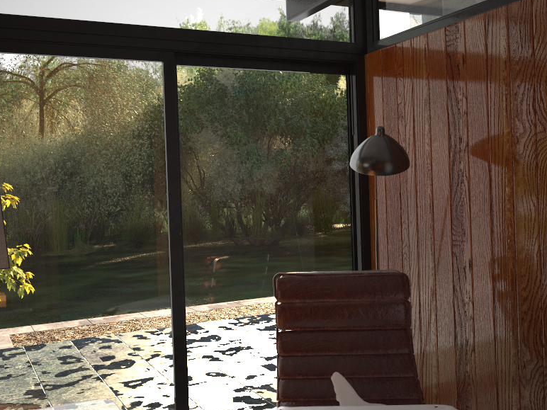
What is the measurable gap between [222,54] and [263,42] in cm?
24

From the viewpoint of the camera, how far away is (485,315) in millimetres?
2730

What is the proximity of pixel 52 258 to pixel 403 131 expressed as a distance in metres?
1.78

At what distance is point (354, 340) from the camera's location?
2680 millimetres

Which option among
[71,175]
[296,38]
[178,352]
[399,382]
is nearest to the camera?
[399,382]

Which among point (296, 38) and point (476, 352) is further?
point (296, 38)

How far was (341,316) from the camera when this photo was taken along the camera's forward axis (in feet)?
8.86

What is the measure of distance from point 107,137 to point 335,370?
142 cm

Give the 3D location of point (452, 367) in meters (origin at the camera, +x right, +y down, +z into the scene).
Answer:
(0.82, 0.75, 2.93)

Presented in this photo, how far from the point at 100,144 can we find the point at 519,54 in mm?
1799

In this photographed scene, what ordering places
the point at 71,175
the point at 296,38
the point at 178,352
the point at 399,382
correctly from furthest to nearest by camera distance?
the point at 296,38, the point at 178,352, the point at 71,175, the point at 399,382

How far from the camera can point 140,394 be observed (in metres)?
2.88

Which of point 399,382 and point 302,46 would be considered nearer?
point 399,382

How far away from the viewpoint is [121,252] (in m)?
2.84

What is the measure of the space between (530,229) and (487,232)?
0.72ft

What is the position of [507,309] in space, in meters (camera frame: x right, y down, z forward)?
(0.96, 0.43, 2.62)

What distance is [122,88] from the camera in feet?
9.28

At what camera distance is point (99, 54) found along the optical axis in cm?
278

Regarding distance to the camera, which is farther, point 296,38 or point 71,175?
point 296,38

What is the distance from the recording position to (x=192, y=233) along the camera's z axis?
9.97 ft

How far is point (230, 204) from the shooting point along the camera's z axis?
3130 millimetres

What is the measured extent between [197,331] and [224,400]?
38 cm

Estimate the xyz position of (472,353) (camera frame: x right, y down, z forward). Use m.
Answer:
(0.88, 0.66, 2.81)
